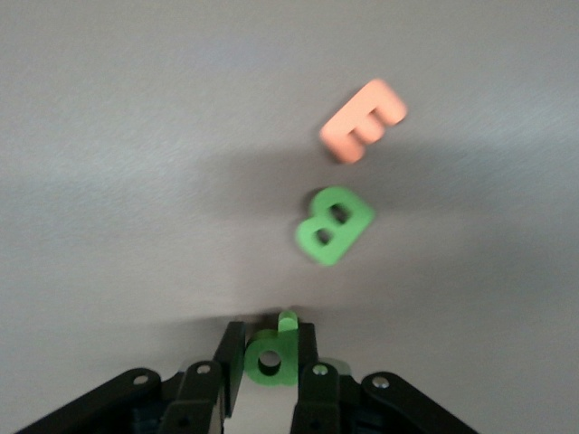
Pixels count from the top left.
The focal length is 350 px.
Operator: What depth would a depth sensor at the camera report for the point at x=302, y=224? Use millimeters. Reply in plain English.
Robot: The depth is 150 mm.
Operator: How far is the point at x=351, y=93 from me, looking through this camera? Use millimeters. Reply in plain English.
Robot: About 149 mm from the camera.
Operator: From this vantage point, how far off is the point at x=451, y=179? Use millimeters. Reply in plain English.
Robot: Roughly 154 mm from the viewpoint.
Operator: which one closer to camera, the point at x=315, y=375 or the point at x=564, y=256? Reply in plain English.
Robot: The point at x=315, y=375 is closer to the camera.
